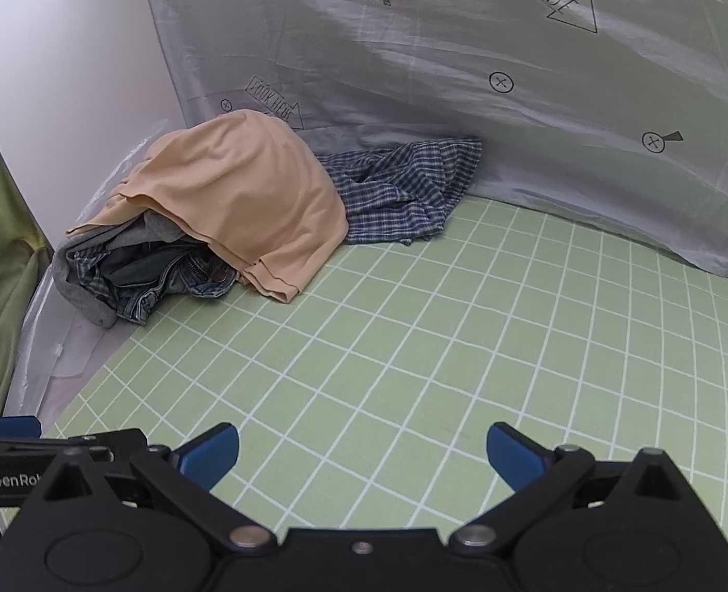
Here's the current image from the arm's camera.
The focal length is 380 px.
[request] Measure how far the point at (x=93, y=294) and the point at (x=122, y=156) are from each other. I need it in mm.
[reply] Around 317 mm, point to point.
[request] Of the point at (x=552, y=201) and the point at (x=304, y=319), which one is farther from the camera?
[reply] That would be the point at (x=552, y=201).
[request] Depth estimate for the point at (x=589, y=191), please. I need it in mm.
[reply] Looks like 414 mm.
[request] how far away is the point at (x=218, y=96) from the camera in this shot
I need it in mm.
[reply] The point at (x=218, y=96) sits about 655 mm away.
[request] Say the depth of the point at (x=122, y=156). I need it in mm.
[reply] Its depth is about 556 mm.
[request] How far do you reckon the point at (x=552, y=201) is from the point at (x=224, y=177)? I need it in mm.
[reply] It comes to 393 mm.
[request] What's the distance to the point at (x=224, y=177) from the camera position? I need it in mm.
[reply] Maybe 375 mm.
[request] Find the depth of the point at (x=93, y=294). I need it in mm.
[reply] It's 385 mm away.
